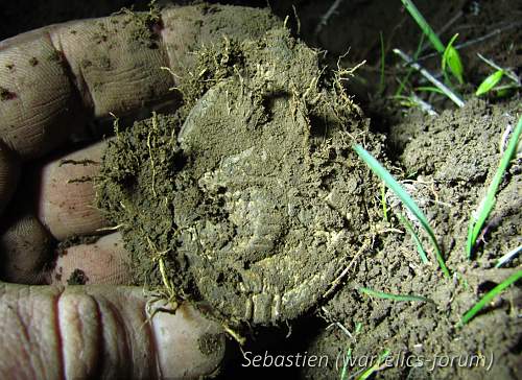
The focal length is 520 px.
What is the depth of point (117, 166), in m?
0.155
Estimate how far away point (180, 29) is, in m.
0.178
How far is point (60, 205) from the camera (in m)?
0.182
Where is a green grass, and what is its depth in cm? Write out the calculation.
Pixel: (403, 199)
Edge pixels: (358, 144), (449, 276)
Size in the image = √((449 − 358)² + (276 − 144)²) = 160 px
Physical size ≈ 3.9 cm
Distance from the camera = focal length × physical size ÷ size in the image = 520 × 3.9 ÷ 160 = 12.7 cm
